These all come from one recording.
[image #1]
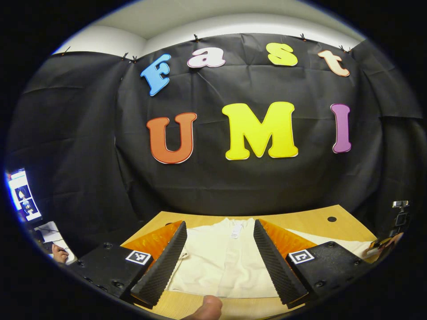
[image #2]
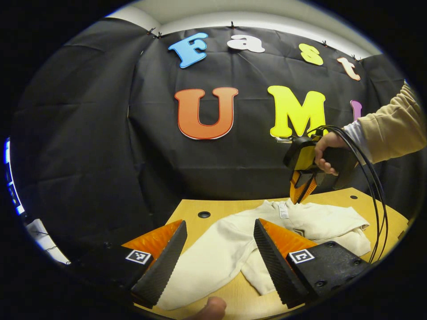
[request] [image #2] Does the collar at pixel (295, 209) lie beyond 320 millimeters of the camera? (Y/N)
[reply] Y.
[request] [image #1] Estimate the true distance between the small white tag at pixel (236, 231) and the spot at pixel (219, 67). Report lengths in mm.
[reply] 941 millimeters.
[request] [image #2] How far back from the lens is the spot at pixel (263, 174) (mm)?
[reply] 638 millimeters.
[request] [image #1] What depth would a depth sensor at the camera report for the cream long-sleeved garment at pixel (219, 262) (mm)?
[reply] 355 millimeters.
